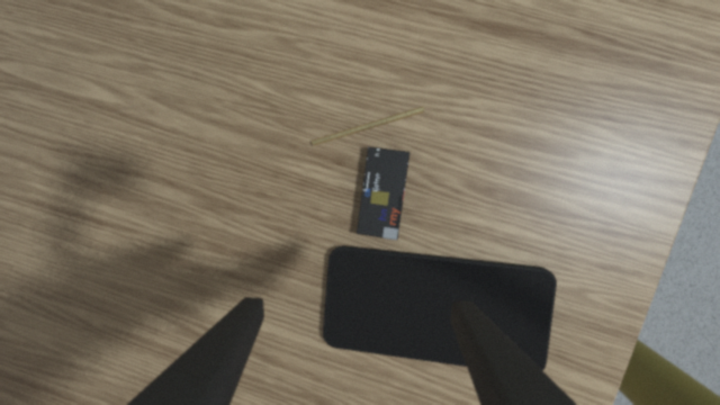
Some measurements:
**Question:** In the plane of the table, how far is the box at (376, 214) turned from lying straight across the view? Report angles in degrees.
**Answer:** 82 deg

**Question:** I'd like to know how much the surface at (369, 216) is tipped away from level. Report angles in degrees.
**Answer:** 0 deg

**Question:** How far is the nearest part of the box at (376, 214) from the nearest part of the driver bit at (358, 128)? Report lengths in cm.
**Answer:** 1.3 cm

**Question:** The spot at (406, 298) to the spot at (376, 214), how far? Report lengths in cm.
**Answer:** 6.5 cm

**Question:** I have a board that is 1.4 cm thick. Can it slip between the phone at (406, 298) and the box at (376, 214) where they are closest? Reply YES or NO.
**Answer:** NO

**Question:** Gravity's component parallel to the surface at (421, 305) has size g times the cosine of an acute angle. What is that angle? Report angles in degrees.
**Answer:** 90 deg

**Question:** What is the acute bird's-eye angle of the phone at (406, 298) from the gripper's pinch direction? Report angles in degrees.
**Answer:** 4 deg

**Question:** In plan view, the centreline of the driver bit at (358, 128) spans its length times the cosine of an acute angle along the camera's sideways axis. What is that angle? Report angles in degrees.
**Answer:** 16 deg

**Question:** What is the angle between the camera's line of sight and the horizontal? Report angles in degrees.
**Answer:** 82 deg

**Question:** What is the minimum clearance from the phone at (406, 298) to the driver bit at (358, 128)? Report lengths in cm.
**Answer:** 7.7 cm

